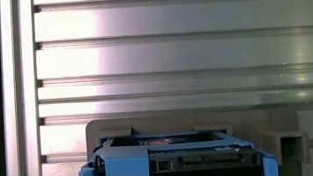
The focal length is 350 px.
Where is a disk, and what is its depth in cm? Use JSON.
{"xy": [177, 166], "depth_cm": 21.0}
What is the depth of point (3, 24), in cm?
36.9
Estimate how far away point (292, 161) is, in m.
0.35
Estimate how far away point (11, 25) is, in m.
0.37
